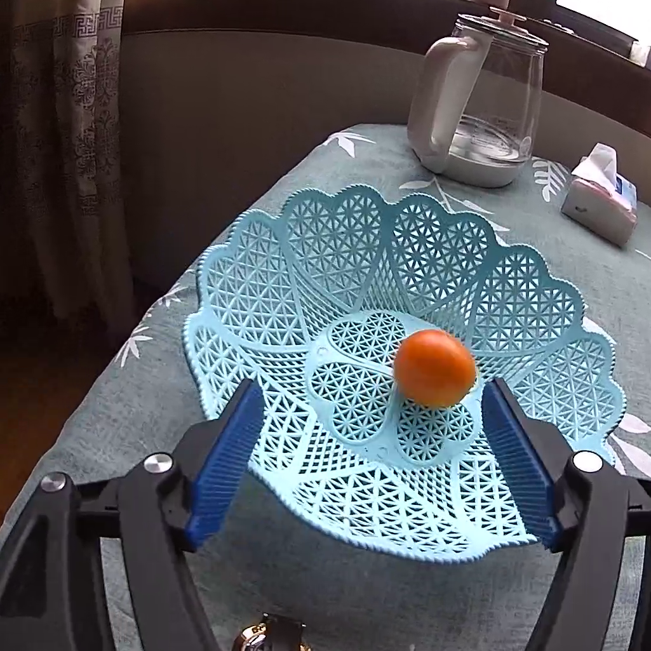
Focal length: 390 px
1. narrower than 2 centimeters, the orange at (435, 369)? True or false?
False.
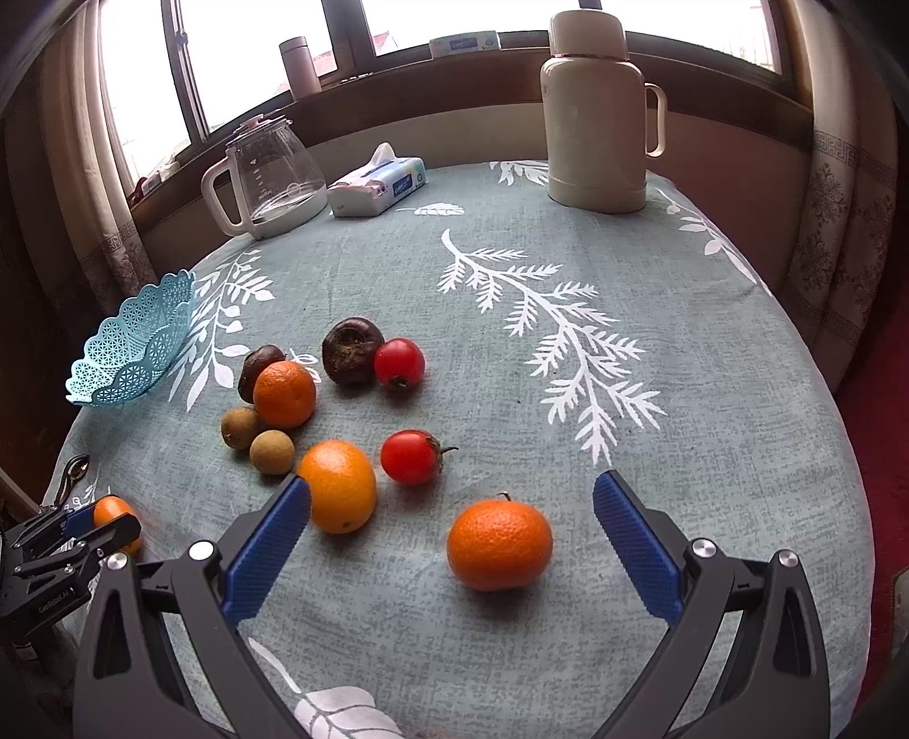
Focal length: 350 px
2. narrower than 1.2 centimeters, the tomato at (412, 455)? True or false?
False.
